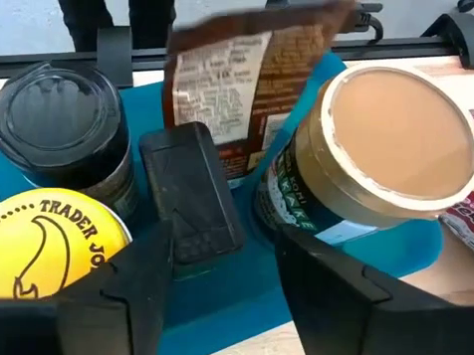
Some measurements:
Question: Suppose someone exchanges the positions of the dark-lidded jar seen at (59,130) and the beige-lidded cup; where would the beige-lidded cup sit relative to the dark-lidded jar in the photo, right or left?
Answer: Left.

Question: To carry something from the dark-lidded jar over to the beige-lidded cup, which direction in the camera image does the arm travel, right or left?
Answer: Right.

